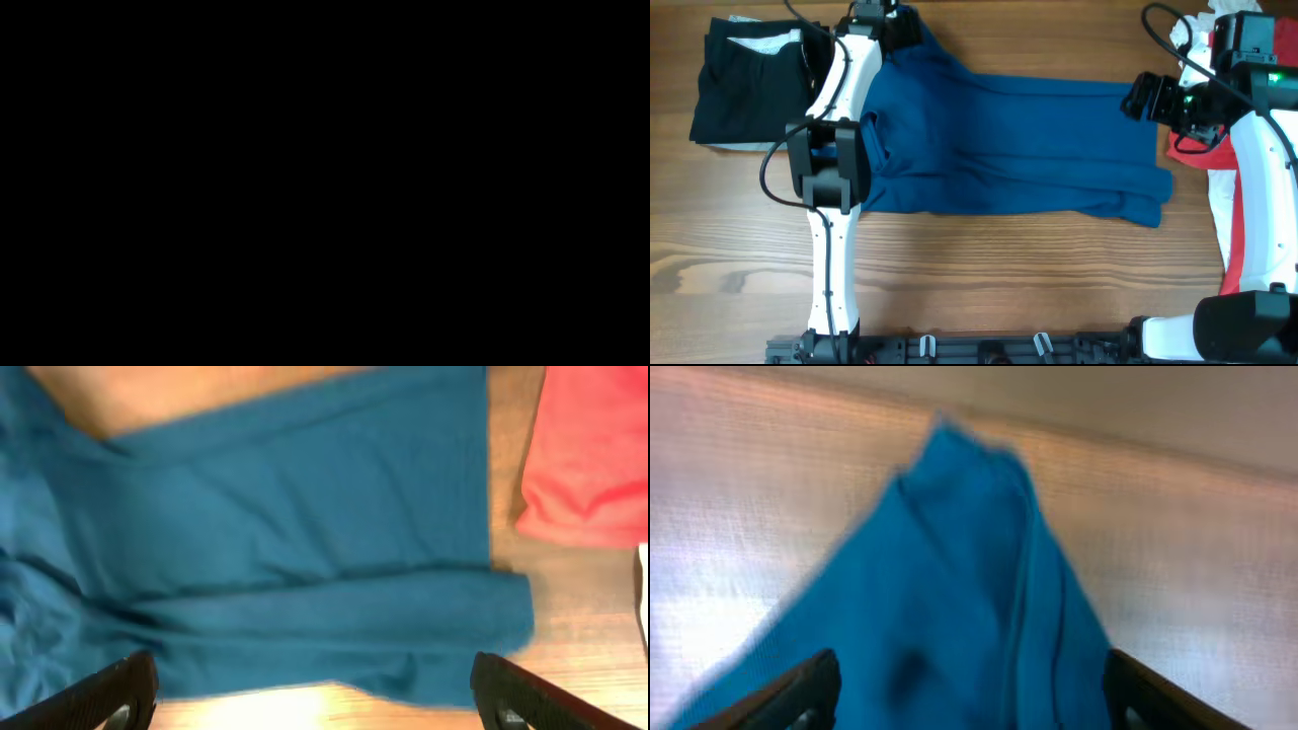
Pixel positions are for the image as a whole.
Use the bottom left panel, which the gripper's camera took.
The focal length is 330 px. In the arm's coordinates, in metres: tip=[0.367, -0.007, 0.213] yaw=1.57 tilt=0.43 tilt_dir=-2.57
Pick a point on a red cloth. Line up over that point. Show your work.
Red cloth: pixel (594, 457)
Spot straight below the gripper: (379, 569)
Offset right in the picture ≈ 0.167 m
Offset up in the picture ≈ 0.095 m
Picture right, in the arm's axes = (cos(yaw), sin(yaw)) = (cos(1.57), sin(1.57)) = (0.001, 1.000)
Picture up, in the arm's axes = (-sin(yaw), cos(yaw)) = (-1.000, 0.001)
Move = offset right × picture right + offset up × picture up = 0.167 × (0.001, 1.000) + 0.095 × (-1.000, 0.001) = (-0.095, 0.167) m
Target = tip + move = (0.367, -0.007) + (-0.095, 0.167) = (0.272, 0.160) m
Distance to move = √((-0.095)² + 0.167²) = 0.192 m
Lined up before moving (within 0.02 m)? 0.192 ≥ 0.02, so no
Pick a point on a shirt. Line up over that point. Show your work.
Shirt: pixel (284, 540)
Spot straight below the gripper: (379, 569)
Offset right in the picture ≈ -0.096 m
Offset up in the picture ≈ 0.026 m
Picture right, in the arm's axes = (cos(yaw), sin(yaw)) = (cos(1.57), sin(1.57)) = (0.001, 1.000)
Picture up, in the arm's axes = (-sin(yaw), cos(yaw)) = (-1.000, 0.001)
Move = offset right × picture right + offset up × picture up = -0.096 × (0.001, 1.000) + 0.026 × (-1.000, 0.001) = (-0.026, -0.096) m
Target = tip + move = (0.367, -0.007) + (-0.026, -0.096) = (0.341, -0.103) m
Distance to move = √((-0.026)² + (-0.096)²) = 0.099 m
Lined up before moving (within 0.02 m)? 0.099 ≥ 0.02, so no
